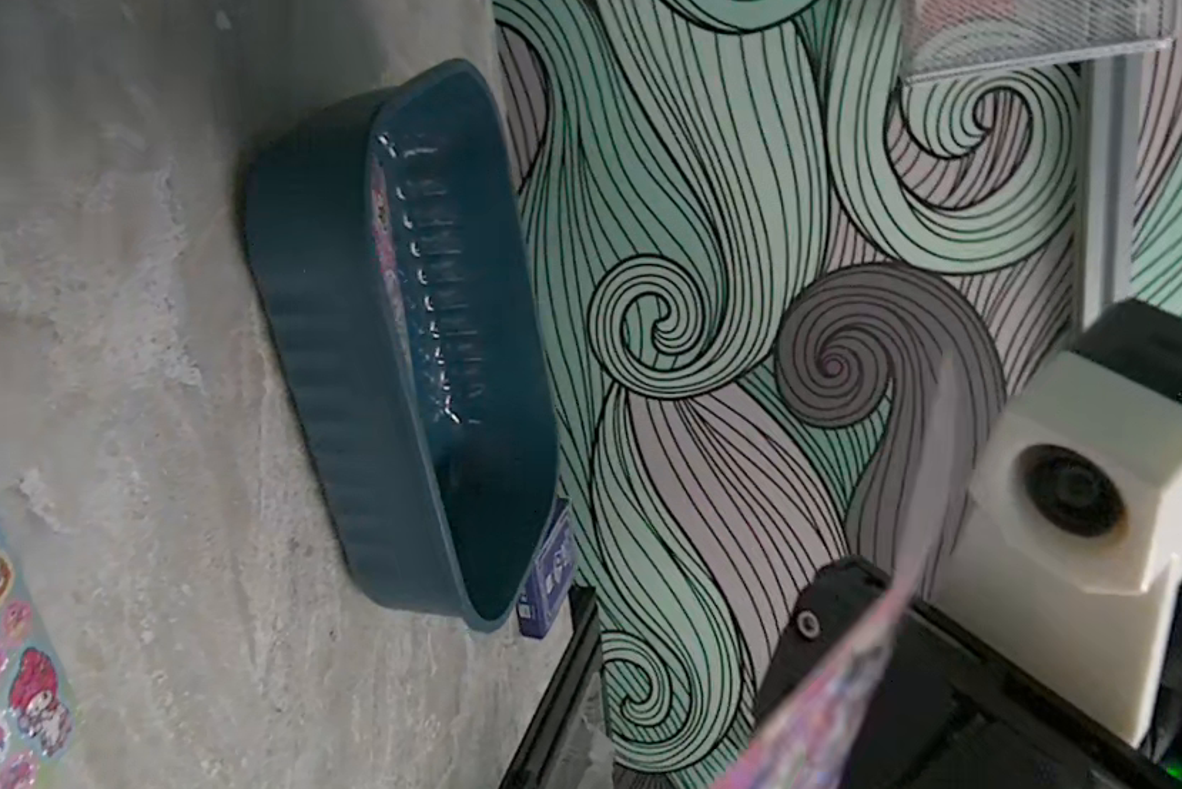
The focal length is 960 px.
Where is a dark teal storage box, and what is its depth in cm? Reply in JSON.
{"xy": [428, 552], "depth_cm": 42.7}
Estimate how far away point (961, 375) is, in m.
0.742
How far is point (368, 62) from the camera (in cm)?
49.4
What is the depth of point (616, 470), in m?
0.833
